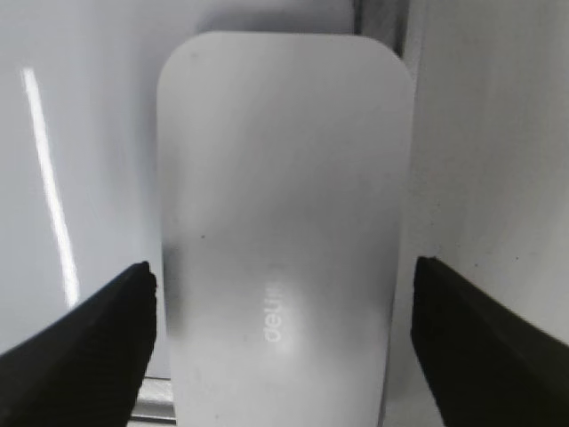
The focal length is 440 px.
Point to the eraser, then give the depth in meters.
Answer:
(280, 231), 0.109 meters

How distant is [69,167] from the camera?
148 mm

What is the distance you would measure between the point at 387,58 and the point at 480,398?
0.075 meters

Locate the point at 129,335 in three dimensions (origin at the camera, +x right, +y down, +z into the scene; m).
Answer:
(-0.036, 0.032, 0.101)

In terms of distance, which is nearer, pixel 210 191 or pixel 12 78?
pixel 210 191

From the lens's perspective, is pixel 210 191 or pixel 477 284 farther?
pixel 477 284

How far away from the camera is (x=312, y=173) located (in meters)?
0.106

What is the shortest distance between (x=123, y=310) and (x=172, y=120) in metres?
0.045

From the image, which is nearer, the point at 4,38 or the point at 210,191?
the point at 210,191

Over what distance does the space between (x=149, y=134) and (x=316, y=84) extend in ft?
0.214

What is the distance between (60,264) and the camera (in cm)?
16.0

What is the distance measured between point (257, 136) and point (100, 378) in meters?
0.061

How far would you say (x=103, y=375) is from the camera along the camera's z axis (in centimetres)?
8.9

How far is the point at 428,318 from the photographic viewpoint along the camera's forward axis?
0.356 feet

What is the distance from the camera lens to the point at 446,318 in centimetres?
9.9

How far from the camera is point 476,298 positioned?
9.5 centimetres

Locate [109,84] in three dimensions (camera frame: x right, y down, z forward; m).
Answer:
(-0.056, -0.035, 0.138)

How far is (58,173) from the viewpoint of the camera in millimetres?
149
